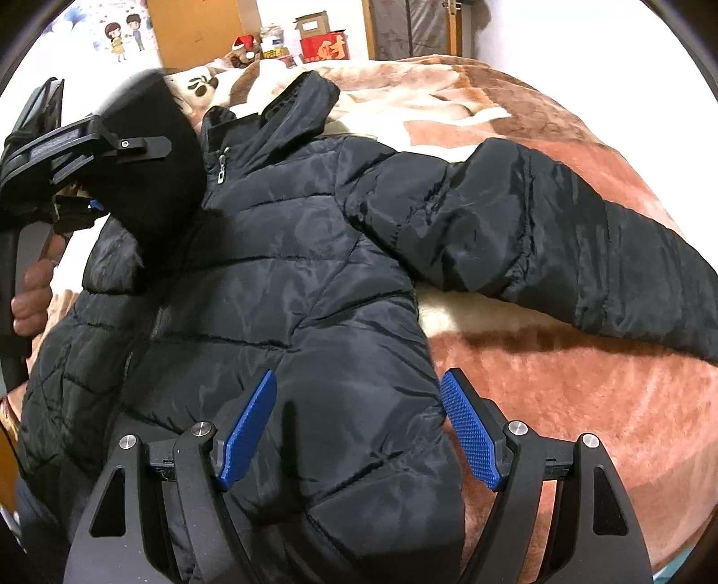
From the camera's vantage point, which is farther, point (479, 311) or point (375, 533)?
point (479, 311)

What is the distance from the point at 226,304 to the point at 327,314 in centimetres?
8.3

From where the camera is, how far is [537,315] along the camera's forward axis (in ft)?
0.598

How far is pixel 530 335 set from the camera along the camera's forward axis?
7.11 inches

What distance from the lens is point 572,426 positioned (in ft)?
0.414

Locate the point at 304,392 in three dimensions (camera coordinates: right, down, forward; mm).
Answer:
(-28, 48, 137)

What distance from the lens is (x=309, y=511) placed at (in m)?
0.096

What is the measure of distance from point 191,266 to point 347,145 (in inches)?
8.58

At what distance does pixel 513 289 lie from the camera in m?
0.152

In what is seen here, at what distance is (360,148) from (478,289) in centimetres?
22.0

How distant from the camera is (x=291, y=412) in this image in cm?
13.2

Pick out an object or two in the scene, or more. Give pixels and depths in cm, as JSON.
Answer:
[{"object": "black puffer jacket", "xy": [286, 287], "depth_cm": 19.7}]

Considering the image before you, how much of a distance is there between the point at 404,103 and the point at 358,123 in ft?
0.480

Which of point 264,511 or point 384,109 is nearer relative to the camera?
point 264,511

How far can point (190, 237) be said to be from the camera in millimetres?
269

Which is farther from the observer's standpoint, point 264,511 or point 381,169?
point 381,169

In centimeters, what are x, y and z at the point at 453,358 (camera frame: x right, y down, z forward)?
(6.8, 4.1, 18.6)

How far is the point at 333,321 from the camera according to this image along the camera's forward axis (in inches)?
6.80
